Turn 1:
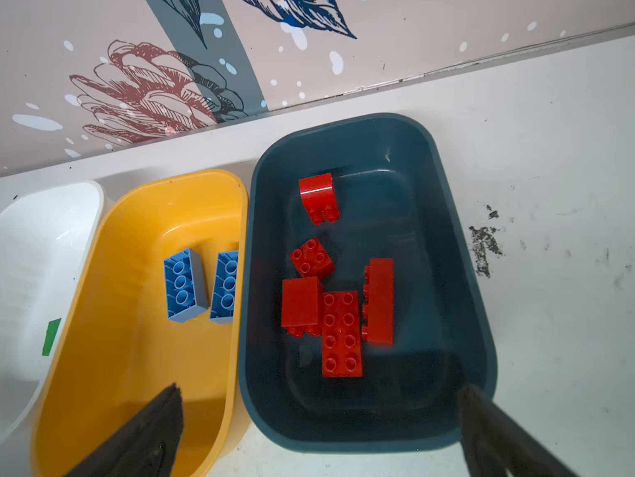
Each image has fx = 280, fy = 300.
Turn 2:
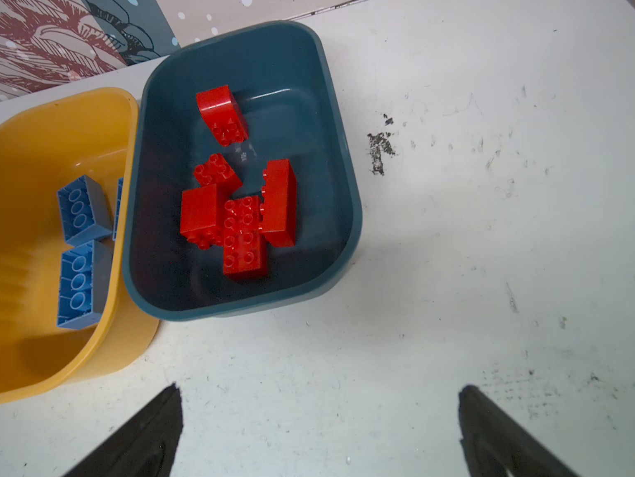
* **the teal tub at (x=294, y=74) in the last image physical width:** 16.6 centimetres
